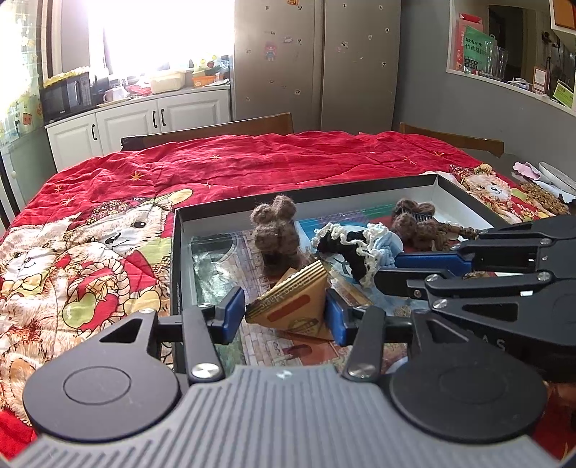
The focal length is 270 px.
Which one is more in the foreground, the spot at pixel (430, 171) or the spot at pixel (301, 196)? In the comparison between the spot at pixel (430, 171) and the spot at pixel (301, 196), the closer to the camera is the spot at pixel (301, 196).
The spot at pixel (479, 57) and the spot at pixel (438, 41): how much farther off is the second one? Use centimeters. From the viewpoint, the spot at pixel (438, 41) is farther than the spot at pixel (479, 57) by approximately 16.9 cm.
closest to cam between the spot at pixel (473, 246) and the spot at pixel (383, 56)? Depth-wise, of the spot at pixel (473, 246) and the spot at pixel (383, 56), the nearer is the spot at pixel (473, 246).
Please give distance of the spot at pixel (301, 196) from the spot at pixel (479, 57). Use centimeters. The spot at pixel (301, 196) and the spot at pixel (479, 57) are 124.2 cm apart.
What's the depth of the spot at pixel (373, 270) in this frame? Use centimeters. The camera is separated from the spot at pixel (373, 270) by 17.7 cm.
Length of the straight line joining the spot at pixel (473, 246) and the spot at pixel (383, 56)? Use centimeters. The actual distance between the spot at pixel (473, 246) and the spot at pixel (383, 56) is close to 147.0 cm.
